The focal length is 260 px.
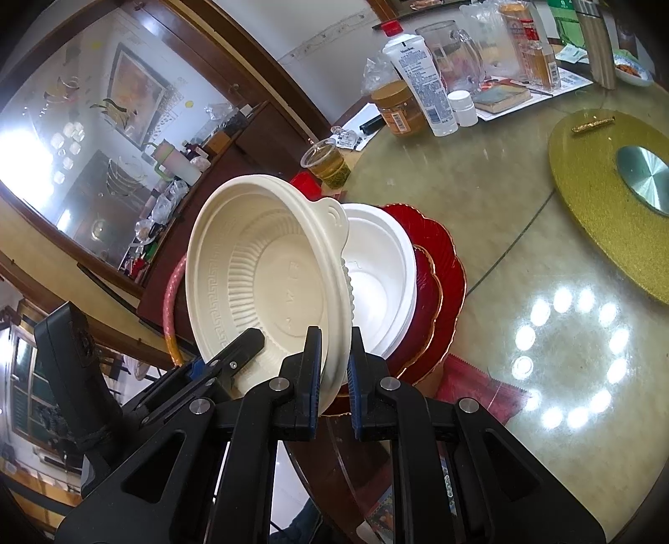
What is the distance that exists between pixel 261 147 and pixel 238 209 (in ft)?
4.04

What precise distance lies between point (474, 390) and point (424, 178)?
0.29 meters

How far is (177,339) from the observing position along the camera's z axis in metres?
0.87

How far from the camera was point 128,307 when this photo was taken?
2.547 ft

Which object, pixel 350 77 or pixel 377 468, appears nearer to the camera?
pixel 377 468

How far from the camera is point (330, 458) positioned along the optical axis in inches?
7.73

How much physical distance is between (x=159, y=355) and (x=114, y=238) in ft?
1.83

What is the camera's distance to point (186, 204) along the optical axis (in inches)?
36.42

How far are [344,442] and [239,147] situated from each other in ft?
4.12

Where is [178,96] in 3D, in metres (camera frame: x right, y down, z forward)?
(-0.784, -0.906, 0.915)

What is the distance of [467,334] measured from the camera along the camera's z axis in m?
0.21

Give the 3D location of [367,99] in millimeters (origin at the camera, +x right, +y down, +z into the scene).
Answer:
(100, -479, 590)

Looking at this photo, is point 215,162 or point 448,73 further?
point 215,162

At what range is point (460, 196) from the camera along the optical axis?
0.945ft

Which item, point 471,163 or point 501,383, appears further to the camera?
point 471,163

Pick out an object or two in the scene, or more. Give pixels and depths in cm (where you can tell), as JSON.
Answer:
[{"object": "cream plastic bowl", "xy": [259, 275], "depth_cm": 18.8}, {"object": "white bowl", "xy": [376, 272], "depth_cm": 20.3}, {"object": "gold turntable", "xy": [606, 188]}]

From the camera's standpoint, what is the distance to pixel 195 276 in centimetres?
17.5

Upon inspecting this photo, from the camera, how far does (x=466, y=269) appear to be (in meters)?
0.24
